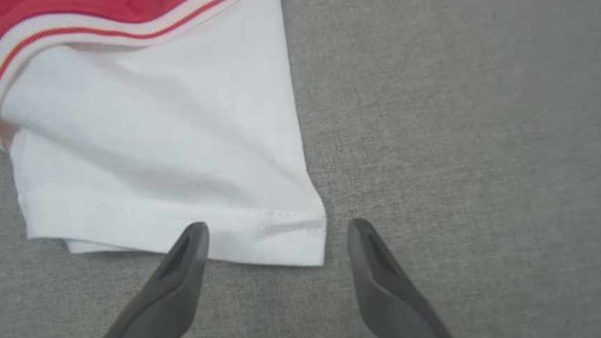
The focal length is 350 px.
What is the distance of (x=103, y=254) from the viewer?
12.0 cm

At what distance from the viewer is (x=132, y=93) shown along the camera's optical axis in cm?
11.5

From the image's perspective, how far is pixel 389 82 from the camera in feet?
0.43

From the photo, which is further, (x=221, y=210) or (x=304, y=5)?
(x=304, y=5)

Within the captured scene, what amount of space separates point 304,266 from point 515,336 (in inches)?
2.70

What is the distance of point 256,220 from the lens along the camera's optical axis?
114 mm

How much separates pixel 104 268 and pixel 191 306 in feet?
0.19

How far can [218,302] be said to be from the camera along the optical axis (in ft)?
0.36

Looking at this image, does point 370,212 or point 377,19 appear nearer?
point 370,212

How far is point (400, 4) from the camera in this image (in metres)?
0.14

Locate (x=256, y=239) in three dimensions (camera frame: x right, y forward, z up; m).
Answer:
(-0.015, 0.114, -0.024)

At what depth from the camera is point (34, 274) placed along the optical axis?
120 millimetres

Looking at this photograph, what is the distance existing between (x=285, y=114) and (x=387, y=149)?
0.04 meters

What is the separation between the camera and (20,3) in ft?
0.42

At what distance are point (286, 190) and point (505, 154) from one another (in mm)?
72

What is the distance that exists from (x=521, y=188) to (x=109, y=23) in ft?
0.52

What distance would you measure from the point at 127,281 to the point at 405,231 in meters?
0.10

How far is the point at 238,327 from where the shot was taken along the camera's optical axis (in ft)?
0.35

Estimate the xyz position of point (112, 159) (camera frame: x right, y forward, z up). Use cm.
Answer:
(-6.5, 11.5, 0.3)

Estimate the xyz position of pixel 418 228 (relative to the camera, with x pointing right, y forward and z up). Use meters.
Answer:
(0.038, 0.114, -0.020)
